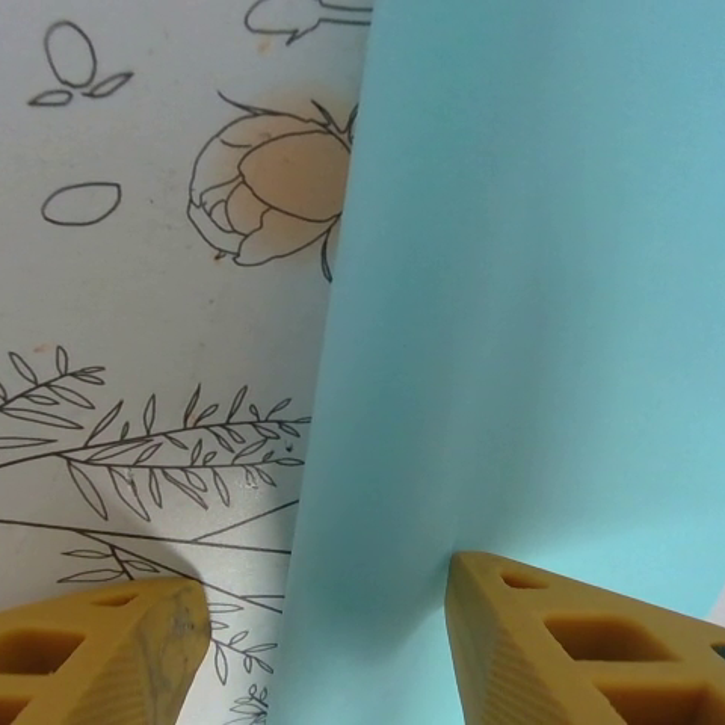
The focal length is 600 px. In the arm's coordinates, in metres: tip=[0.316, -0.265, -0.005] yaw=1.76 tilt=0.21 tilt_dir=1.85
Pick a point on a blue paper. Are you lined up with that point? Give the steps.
Blue paper: pixel (556, 376)
Where the gripper would land: (312, 584)
Gap right in the image: about 0.036 m
Gap up in the image: about 0.033 m
Image right, in the arm's axes = (cos(yaw), sin(yaw)) = (cos(1.76), sin(1.76)) = (-0.188, 0.982)
Image up, in the arm's axes = (-sin(yaw), cos(yaw)) = (-0.982, -0.188)
Move = gap right * image right + gap up * image up = 0.036 * (-0.188, 0.982) + 0.033 * (-0.982, -0.188) = (-0.039, 0.029) m
Target = tip + move = (0.316, -0.265) + (-0.039, 0.029) = (0.277, -0.236) m
Distance to move = sqrt((-0.039)^2 + 0.029^2) = 0.049 m
Lined up (within 0.02 m)? 0.049 >= 0.02, so no
